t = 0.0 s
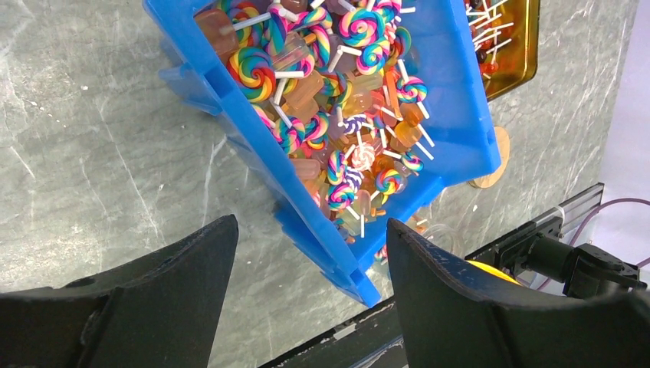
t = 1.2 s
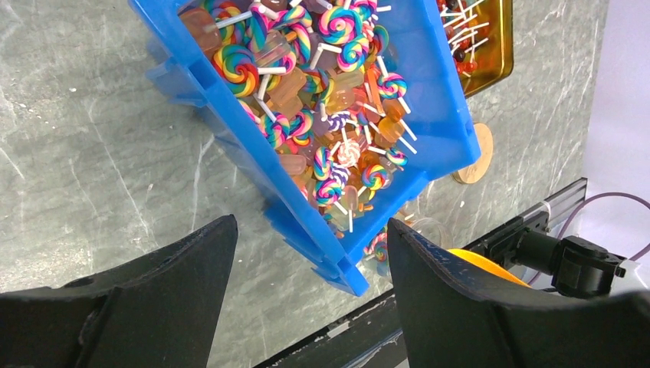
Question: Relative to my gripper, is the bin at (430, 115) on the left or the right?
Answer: right

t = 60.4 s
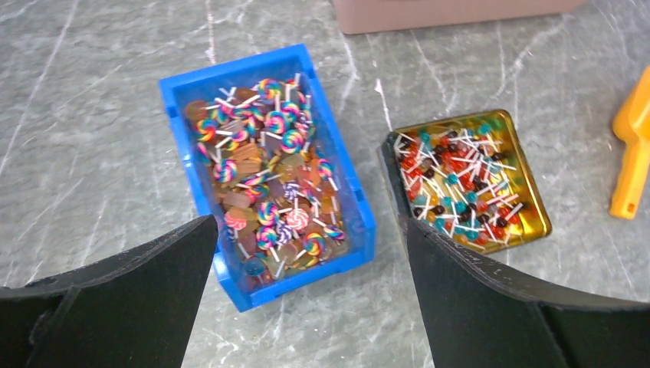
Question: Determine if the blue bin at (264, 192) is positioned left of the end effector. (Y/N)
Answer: Y

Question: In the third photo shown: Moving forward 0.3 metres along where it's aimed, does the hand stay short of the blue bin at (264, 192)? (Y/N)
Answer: N

